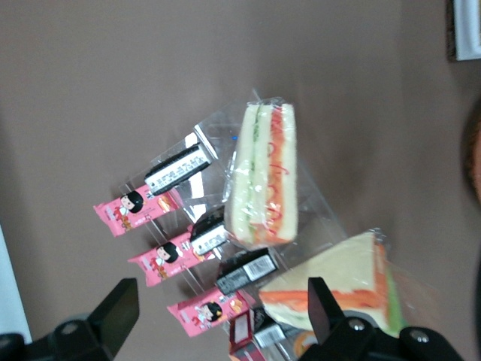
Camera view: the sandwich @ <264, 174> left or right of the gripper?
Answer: right
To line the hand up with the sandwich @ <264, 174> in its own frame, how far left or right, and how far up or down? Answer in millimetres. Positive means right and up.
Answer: 26, 48
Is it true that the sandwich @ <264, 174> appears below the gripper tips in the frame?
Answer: no
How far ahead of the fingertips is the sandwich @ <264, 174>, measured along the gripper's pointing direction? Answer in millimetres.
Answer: 79
